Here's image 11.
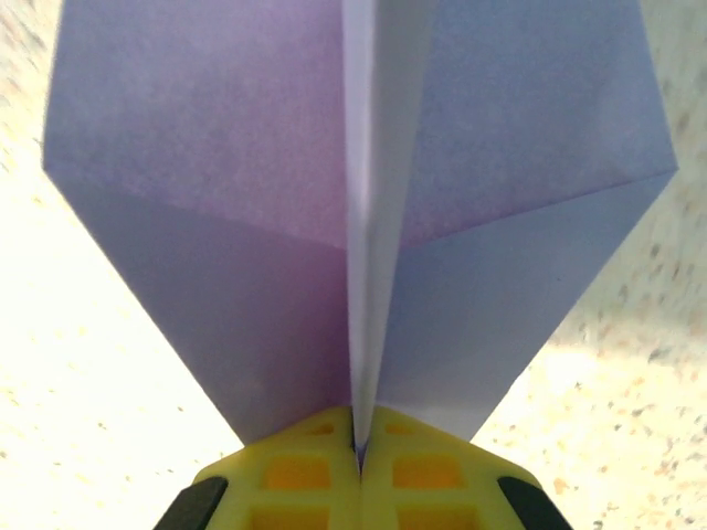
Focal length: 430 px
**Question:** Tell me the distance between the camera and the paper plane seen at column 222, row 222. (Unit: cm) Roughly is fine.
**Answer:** 8

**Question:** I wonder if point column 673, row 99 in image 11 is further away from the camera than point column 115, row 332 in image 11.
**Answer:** no

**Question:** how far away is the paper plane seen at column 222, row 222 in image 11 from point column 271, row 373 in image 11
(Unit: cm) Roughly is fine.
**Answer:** 3

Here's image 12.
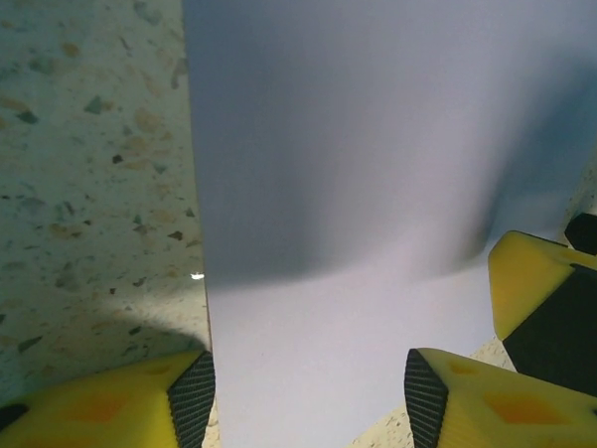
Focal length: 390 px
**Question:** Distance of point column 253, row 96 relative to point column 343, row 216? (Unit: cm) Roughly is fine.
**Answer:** 4

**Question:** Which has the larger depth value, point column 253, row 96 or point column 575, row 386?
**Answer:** point column 575, row 386

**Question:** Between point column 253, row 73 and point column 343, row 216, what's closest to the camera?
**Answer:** point column 253, row 73

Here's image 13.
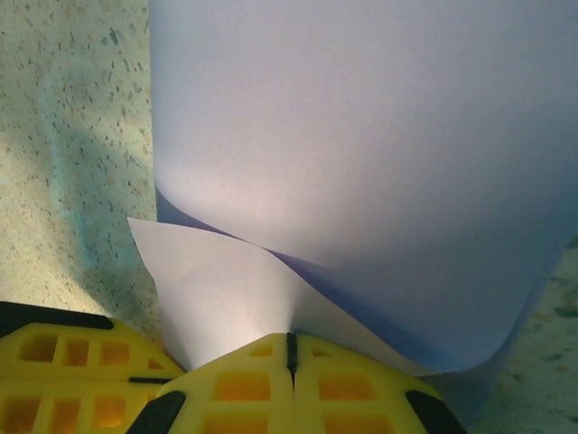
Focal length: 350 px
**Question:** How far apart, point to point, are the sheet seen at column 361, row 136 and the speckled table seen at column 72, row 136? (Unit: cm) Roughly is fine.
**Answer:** 12

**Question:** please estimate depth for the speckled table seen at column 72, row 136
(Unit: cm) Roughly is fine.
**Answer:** 14

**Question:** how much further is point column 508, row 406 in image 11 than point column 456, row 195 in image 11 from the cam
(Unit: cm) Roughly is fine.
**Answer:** 4

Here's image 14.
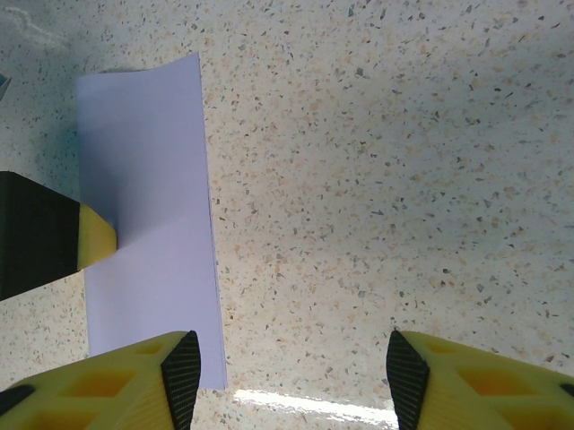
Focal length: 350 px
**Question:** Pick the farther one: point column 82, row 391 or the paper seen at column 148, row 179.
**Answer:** paper seen at column 148, row 179

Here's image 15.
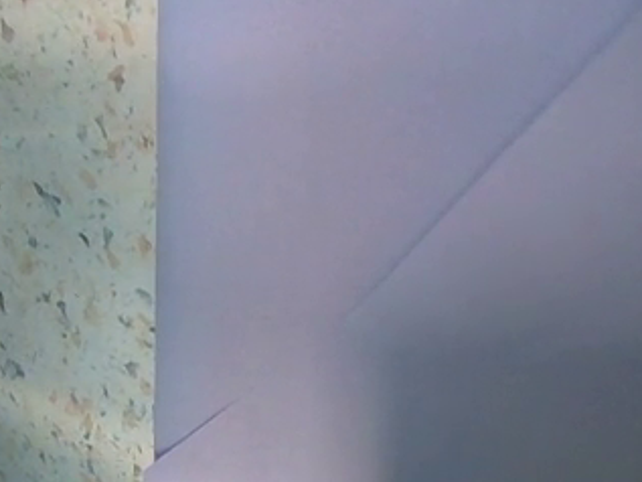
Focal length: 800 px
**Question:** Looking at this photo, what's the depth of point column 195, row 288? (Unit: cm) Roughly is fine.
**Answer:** 10

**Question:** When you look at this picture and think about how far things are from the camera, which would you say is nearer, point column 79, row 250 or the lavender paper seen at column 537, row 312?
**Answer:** lavender paper seen at column 537, row 312

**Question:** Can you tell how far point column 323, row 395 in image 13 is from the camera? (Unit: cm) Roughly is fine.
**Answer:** 7

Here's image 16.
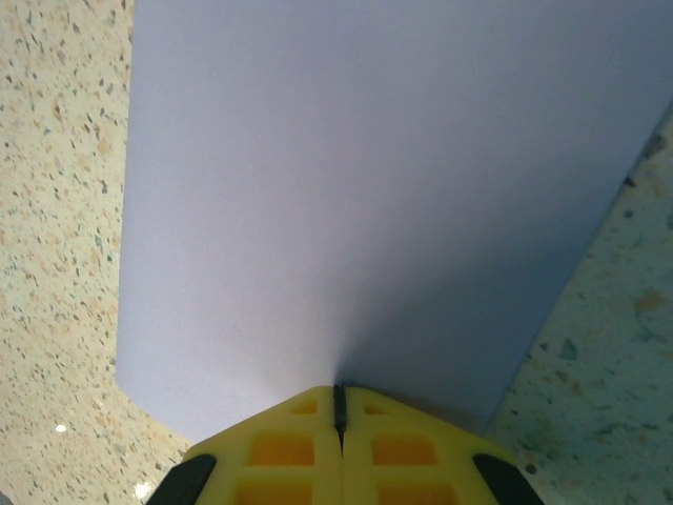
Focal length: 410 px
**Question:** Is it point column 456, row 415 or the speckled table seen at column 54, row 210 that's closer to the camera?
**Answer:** point column 456, row 415

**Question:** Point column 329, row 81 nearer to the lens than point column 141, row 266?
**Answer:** yes

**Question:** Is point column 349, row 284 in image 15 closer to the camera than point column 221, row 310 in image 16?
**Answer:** yes

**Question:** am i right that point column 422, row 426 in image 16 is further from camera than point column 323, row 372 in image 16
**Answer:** no

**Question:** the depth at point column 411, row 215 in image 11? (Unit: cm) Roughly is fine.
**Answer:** 8

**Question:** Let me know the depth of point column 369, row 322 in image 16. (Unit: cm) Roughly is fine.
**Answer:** 8

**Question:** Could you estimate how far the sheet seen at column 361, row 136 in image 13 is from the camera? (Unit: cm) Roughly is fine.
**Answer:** 7

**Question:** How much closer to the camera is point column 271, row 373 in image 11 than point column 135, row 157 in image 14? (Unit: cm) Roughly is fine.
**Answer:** 15

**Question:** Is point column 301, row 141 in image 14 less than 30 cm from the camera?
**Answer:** yes

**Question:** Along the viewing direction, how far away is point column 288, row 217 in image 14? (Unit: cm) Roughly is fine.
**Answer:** 18

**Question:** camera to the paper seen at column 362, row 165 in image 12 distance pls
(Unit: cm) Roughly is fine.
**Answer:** 10

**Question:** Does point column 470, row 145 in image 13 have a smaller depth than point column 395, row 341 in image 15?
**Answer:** yes

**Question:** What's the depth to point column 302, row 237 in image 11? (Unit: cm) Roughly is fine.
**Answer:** 8

